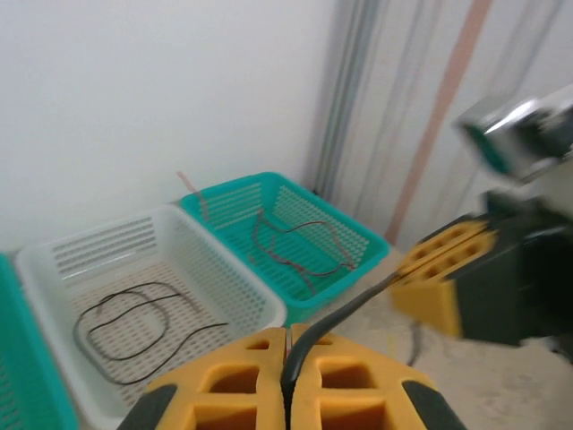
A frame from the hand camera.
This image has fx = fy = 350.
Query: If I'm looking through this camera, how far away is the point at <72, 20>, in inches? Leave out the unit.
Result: 19.7
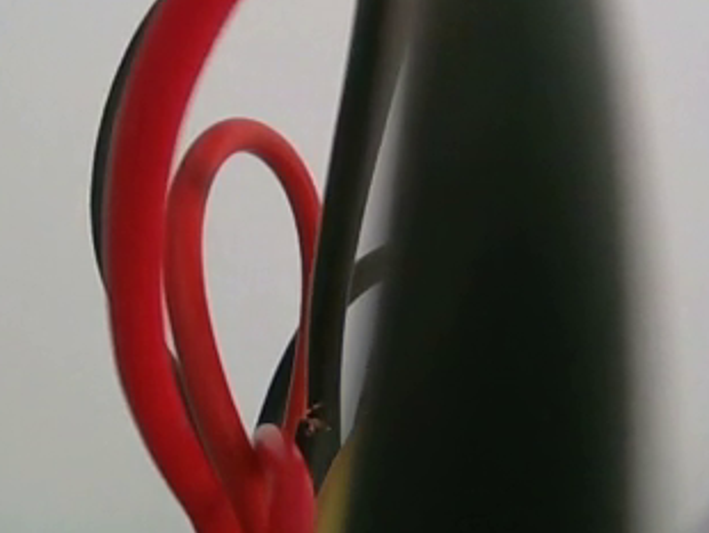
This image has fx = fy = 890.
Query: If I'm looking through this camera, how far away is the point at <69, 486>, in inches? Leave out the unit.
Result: 23.7
